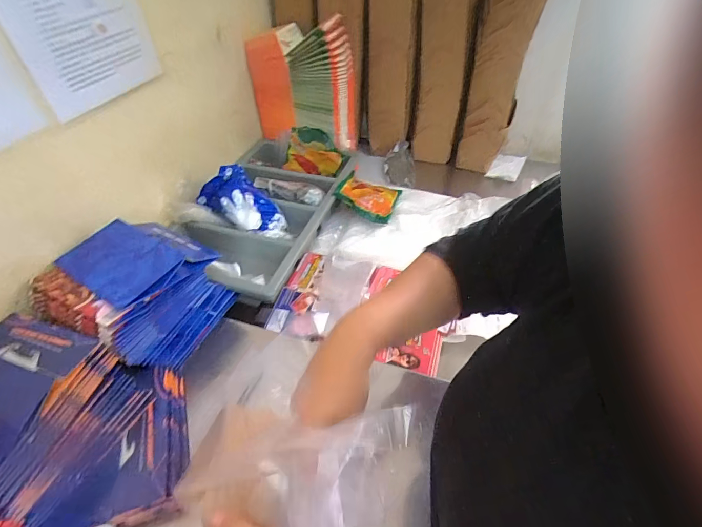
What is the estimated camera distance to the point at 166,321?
20.63 inches

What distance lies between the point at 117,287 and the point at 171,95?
473 mm

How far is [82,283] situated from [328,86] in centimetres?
62.2

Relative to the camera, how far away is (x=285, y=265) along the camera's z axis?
636 millimetres

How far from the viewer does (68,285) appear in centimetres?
48.8

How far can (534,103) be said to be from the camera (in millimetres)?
909

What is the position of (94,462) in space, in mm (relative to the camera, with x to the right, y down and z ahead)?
(-299, 232, 424)

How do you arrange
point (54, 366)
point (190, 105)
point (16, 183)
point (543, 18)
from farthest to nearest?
point (190, 105) → point (543, 18) → point (16, 183) → point (54, 366)

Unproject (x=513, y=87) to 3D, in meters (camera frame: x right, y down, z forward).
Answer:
(0.368, -0.398, 0.825)

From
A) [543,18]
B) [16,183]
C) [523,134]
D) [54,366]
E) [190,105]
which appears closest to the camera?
[54,366]

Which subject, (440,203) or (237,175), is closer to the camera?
(237,175)

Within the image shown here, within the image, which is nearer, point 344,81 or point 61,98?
point 61,98

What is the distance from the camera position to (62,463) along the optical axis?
407mm

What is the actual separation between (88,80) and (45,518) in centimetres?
57.0

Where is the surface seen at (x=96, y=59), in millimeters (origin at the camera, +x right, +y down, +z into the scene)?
(-376, -302, 539)

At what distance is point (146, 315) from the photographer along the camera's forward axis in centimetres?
48.8

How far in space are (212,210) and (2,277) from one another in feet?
1.10

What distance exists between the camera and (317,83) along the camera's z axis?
2.711 feet

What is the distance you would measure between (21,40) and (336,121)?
562 millimetres

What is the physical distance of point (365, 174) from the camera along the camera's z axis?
94.0 centimetres

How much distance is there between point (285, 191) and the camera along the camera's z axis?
2.593 ft

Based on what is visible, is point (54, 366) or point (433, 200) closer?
point (54, 366)

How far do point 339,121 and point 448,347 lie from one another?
1.899 feet
